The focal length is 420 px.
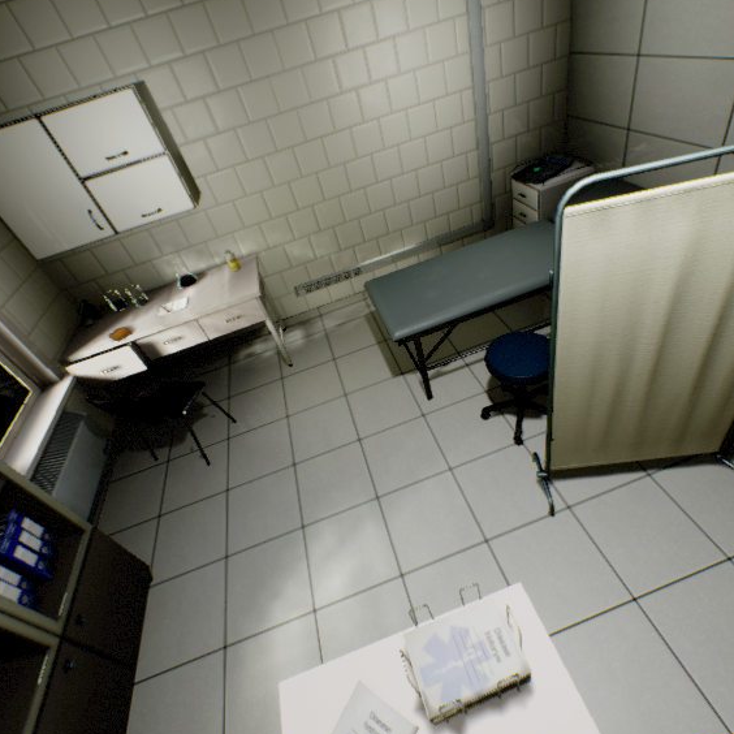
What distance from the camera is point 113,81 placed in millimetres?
2894

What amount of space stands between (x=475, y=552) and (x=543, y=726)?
1.21m

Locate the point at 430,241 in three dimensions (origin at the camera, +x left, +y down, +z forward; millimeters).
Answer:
(-643, -1275, 4156)

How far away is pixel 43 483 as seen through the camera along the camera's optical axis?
8.89 ft

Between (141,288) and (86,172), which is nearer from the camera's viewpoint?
(86,172)

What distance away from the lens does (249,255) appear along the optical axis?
386 cm

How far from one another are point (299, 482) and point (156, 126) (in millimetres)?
2600

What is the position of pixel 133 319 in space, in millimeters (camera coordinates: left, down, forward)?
(1913, -396, 3474)

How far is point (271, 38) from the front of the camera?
2.94 meters

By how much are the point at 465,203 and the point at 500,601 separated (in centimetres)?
366

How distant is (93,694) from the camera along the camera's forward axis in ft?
6.38

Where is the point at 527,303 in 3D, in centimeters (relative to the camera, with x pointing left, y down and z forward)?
(-145, -57, 370)

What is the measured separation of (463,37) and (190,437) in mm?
3917

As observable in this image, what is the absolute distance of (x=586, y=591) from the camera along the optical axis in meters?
2.01

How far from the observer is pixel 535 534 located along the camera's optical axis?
2.26 metres

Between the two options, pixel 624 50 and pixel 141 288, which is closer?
pixel 624 50

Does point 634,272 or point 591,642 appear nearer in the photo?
point 634,272

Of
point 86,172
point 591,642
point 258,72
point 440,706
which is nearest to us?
point 440,706

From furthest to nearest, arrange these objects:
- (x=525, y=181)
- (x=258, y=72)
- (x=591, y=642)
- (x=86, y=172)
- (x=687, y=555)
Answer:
(x=525, y=181) > (x=258, y=72) > (x=86, y=172) > (x=687, y=555) > (x=591, y=642)

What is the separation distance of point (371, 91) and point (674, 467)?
3.40 m

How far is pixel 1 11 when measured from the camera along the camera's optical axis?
2.58m

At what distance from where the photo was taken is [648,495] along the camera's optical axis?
2.25 metres

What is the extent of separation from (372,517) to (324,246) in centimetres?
254
